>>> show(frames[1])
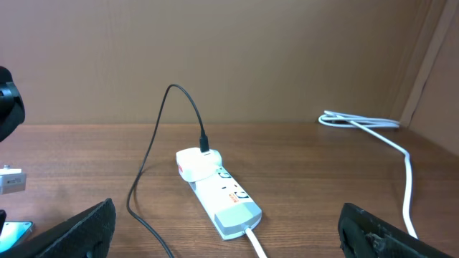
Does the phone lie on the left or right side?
left

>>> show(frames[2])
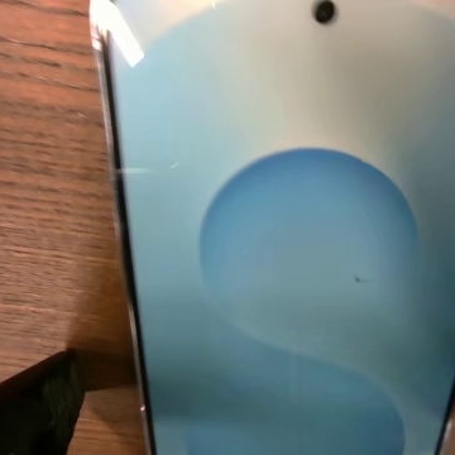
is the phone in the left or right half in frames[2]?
right

